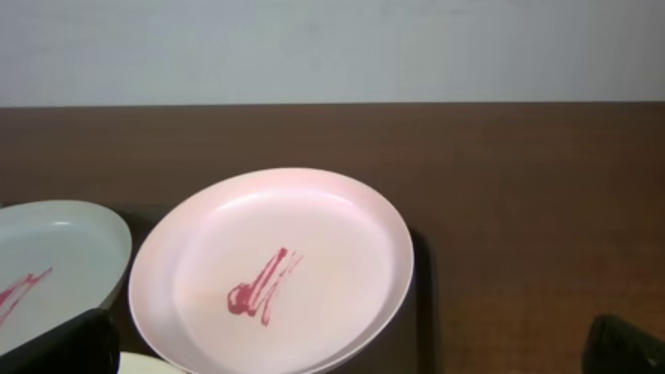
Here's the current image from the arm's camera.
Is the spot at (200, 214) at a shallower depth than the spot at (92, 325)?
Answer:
no
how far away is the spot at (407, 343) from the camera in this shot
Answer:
30.2 centimetres
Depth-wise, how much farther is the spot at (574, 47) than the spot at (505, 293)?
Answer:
23.2 centimetres
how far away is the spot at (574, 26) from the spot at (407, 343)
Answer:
44.8 centimetres
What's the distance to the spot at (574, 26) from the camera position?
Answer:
55.2 centimetres
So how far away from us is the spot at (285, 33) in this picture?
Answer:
58.5 centimetres
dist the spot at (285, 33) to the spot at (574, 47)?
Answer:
34.8 centimetres
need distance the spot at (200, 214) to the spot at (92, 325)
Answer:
29.5 centimetres
